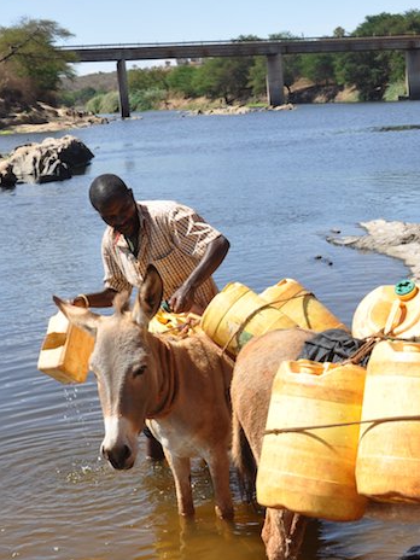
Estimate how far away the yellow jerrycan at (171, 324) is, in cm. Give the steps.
Opposite edges: (149, 321), (198, 327)
Real span ~ 36.0 cm
Span in pixels = sqrt((198 - 149)**2 + (327 - 321)**2) = 49 px
Focal length ~ 940 px
Distance from the camera = focal length * real span / span in pixels = 940 * 36.0 / 49 = 690.6 cm
